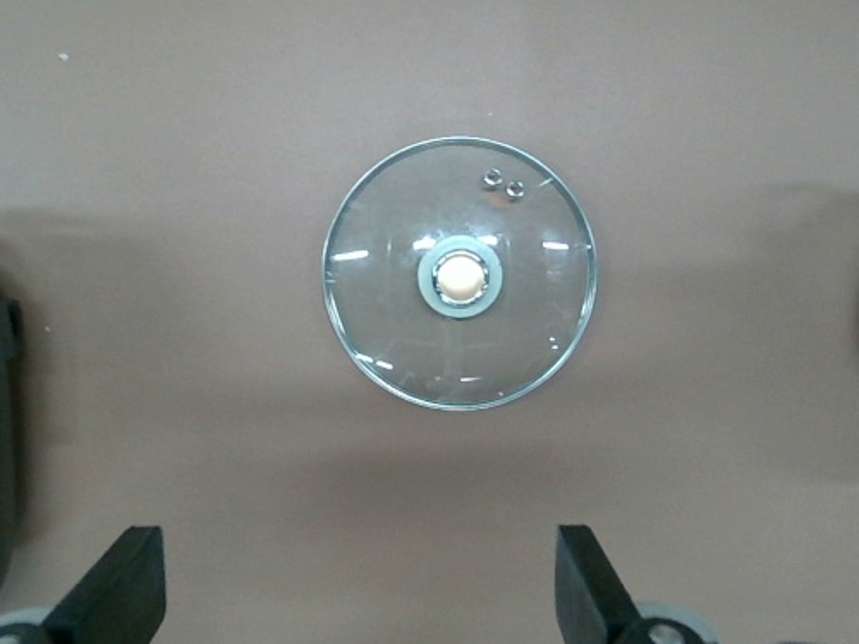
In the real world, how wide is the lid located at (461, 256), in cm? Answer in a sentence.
The width of the lid located at (461, 256) is 23.8 cm.

